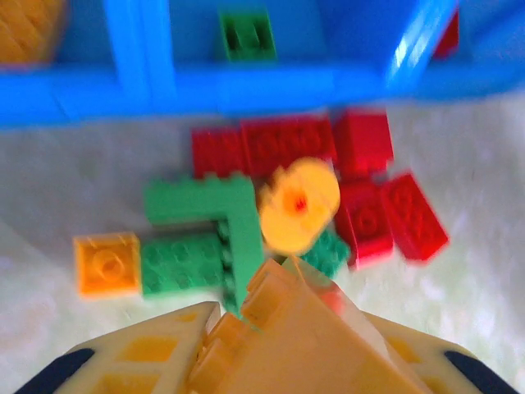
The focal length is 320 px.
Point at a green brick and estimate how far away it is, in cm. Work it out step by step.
Position in the image: (247, 36)
Opposite edges: (221, 37), (272, 35)
Size in the image = √((272 - 221)² + (37 - 35)²) = 51 px
Real size ≈ 3.2 cm
Distance = focal length · real size / size in the image = 320 · 3.2 / 51 = 20.1 cm
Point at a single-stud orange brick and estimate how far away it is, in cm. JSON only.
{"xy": [108, 258], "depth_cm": 18.2}
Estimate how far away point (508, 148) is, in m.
0.304
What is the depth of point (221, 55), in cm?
20.2
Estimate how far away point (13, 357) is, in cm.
18.0
